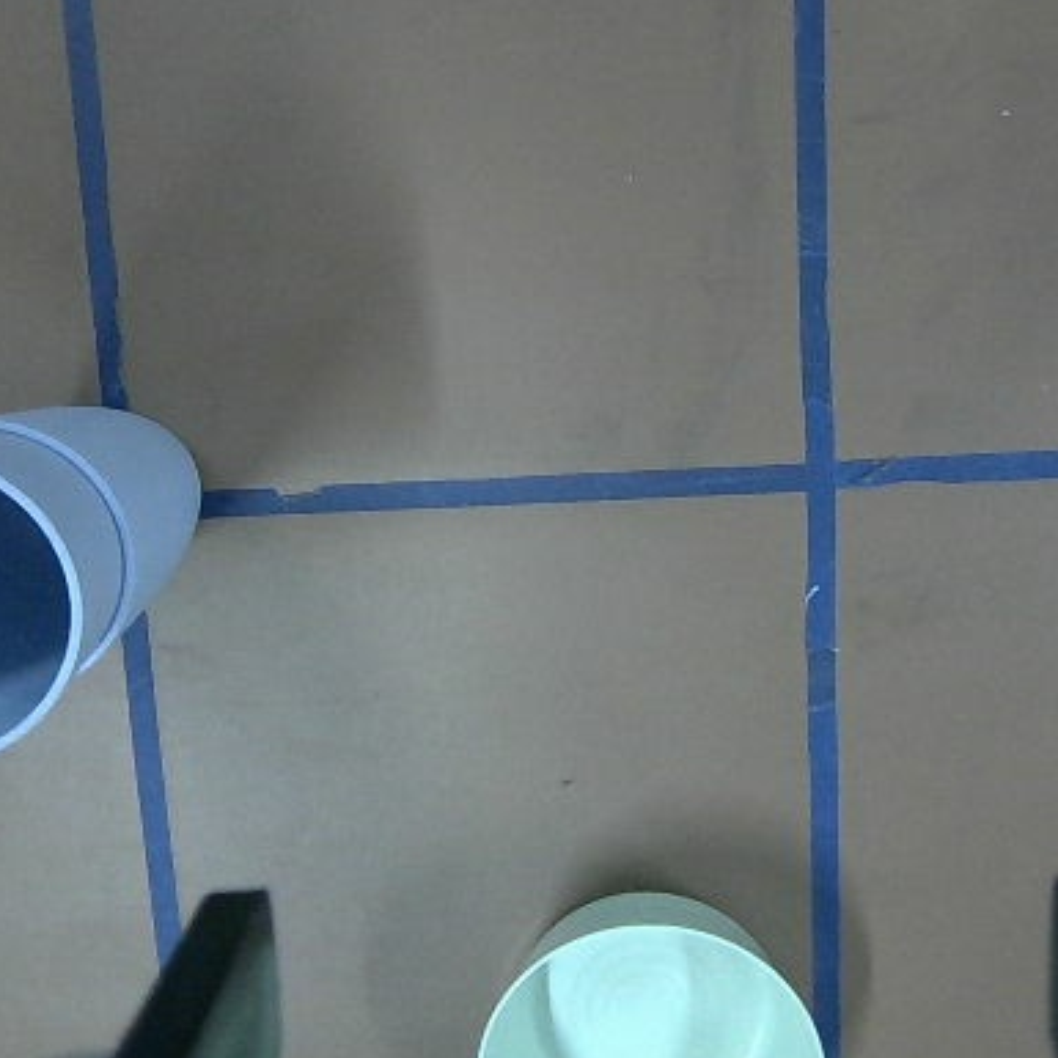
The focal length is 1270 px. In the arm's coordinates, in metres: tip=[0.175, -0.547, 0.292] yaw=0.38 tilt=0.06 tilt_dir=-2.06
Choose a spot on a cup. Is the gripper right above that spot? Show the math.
Cup: pixel (649, 1007)
Where the gripper would land: (633, 510)
Gap right in the picture ≈ 0.005 m
Gap up in the picture ≈ -0.193 m
Picture right, in the arm's axes = (cos(yaw), sin(yaw)) = (cos(0.38), sin(0.38)) = (0.929, 0.371)
Picture up, in the arm's axes = (-sin(yaw), cos(yaw)) = (-0.371, 0.929)
Move = gap right × picture right + gap up × picture up = 0.005 × (0.929, 0.371) + (-0.193) × (-0.371, 0.929) = (0.076, -0.177) m
Target = tip + move = (0.175, -0.547) + (0.076, -0.177) = (0.251, -0.724) m
Distance to move = √(0.076² + (-0.177)²) = 0.193 m
Lined up (within 0.02 m)? 0.193 ≥ 0.02, so no
